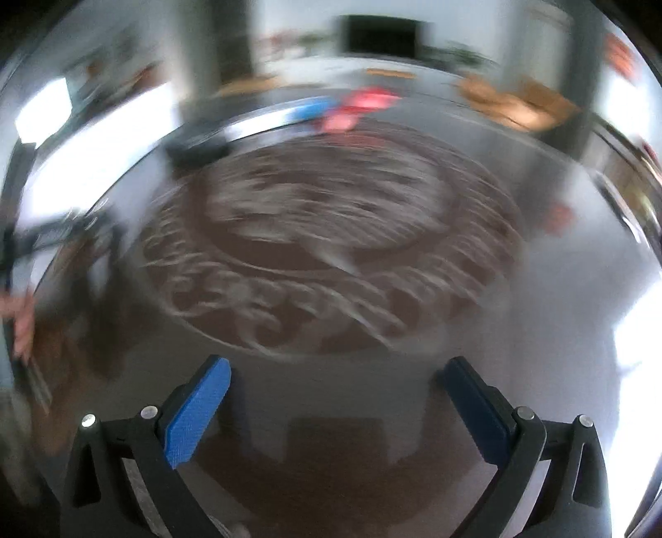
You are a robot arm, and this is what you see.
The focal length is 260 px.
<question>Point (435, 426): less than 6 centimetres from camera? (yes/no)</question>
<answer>No.</answer>
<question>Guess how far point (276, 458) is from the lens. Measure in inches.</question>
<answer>3.5 inches.</answer>
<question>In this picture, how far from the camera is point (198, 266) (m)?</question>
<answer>0.149 metres.</answer>
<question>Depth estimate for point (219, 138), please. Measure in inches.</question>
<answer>8.3 inches.</answer>
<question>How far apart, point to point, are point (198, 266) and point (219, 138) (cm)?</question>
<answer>15.3 centimetres.</answer>
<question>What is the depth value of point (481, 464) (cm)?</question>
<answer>8.4 centimetres.</answer>
